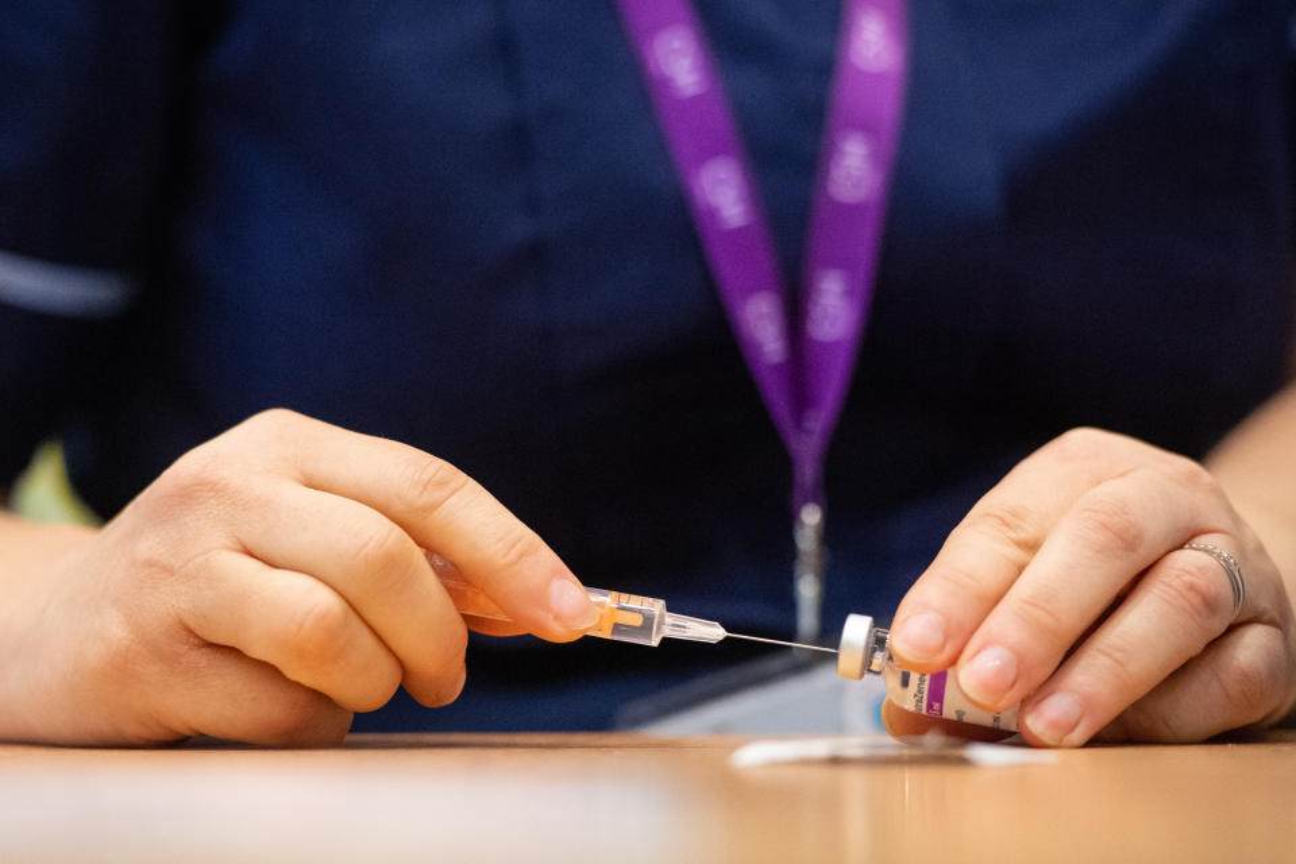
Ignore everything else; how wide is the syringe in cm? 1.1 cm
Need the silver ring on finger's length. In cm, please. 1.9 cm
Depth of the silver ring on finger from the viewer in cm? 47.4 cm
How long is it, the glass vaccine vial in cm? 4.7 cm
